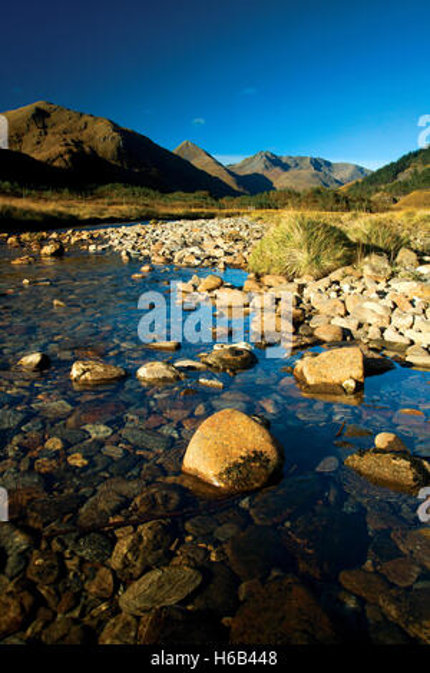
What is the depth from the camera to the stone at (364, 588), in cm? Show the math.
Opposite edges: (341, 571), (386, 594)
True size across the line of sight ≈ 23.8 cm
Size in the image = √((386 − 341)² + (594 − 571)²) = 51 px
Focal length ≈ 360 px
Depth = focal length × true size ÷ size in the image = 360 × 23.8 ÷ 51 = 168.0 cm
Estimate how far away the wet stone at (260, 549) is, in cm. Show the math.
Opposite edges: (229, 564), (286, 544)
True size across the line of sight ≈ 31.3 cm
Size in the image = √((286 − 229)² + (564 − 544)²) = 60 px
Depth = focal length × true size ÷ size in the image = 360 × 31.3 ÷ 60 = 187.8 cm
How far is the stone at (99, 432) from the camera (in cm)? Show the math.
Opposite edges: (83, 429), (112, 429)
True size across the line of sight ≈ 24.1 cm
Size in the image = 112 − 83 = 29 px
Depth = focal length × true size ÷ size in the image = 360 × 24.1 ÷ 29 = 299.2 cm
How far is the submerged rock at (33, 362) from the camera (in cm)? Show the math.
Opposite edges: (17, 363), (49, 359)
True size across the line of sight ≈ 37.5 cm
Size in the image = √((49 − 17)² + (363 − 359)²) = 32 px
Depth = focal length × true size ÷ size in the image = 360 × 37.5 ÷ 32 = 421.9 cm
